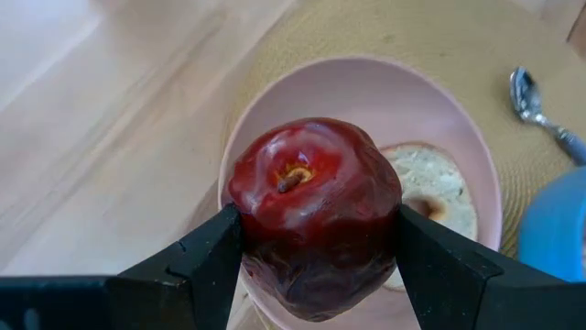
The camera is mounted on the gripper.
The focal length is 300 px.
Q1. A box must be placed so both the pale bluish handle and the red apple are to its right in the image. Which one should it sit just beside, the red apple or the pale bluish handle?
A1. the red apple

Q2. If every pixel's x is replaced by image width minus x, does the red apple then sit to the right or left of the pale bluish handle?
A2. right

